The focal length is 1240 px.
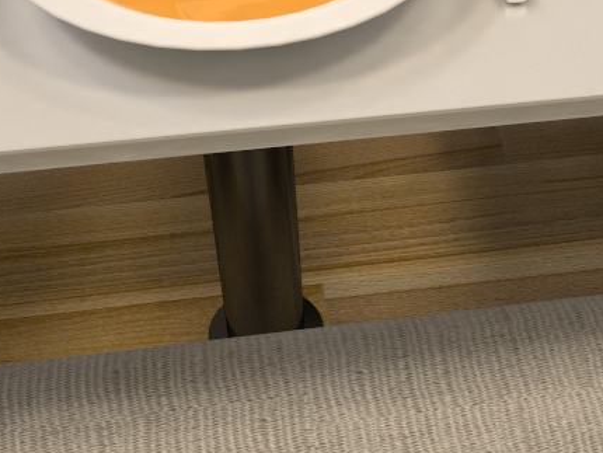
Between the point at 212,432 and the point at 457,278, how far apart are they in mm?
829

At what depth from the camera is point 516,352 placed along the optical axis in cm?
94

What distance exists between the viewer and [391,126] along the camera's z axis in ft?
2.59

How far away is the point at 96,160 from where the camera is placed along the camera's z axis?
0.79m

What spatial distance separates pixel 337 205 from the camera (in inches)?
70.8

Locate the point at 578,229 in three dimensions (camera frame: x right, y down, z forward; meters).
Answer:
(0.39, 0.00, 1.74)

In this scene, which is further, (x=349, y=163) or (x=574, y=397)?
(x=349, y=163)

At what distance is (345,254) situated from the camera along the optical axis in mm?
1728

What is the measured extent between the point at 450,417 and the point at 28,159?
0.36 m

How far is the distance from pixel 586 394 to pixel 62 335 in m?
0.90

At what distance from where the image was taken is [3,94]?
790mm

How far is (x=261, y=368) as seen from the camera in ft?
3.08

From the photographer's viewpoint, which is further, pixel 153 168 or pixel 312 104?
pixel 153 168

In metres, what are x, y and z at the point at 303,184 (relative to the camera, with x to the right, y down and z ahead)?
(0.00, -0.06, 1.83)

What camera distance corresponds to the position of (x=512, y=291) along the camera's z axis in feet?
5.47

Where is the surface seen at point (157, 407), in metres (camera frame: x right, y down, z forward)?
(-0.10, 0.13, 0.92)

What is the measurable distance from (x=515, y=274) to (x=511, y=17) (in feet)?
2.94

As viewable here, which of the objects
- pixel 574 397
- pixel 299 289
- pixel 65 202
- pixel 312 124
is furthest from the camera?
pixel 65 202

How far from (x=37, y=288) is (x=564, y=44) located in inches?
41.8

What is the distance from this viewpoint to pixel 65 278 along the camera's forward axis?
1.72 metres

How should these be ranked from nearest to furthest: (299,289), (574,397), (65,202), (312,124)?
(312,124) → (574,397) → (299,289) → (65,202)

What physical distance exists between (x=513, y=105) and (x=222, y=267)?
30.5 inches
